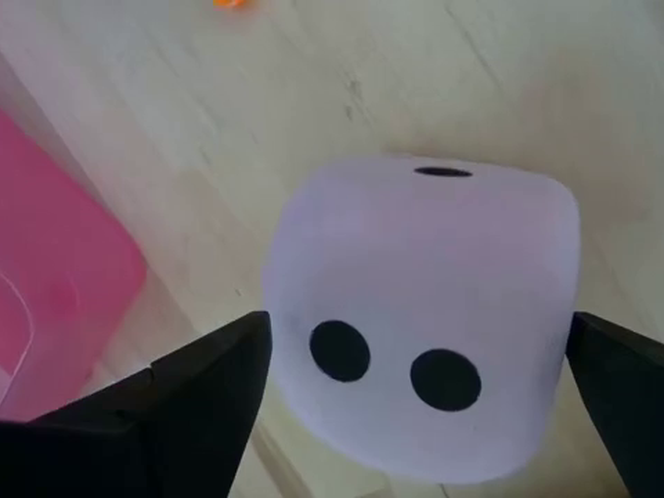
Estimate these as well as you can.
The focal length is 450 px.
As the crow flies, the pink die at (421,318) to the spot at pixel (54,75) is twenty-three centimetres.
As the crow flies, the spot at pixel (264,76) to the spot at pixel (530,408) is sixteen centimetres.
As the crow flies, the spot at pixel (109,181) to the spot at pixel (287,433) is sixteen centimetres.
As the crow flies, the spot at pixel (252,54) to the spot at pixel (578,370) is seventeen centimetres.
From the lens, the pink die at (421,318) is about twelve centimetres away.
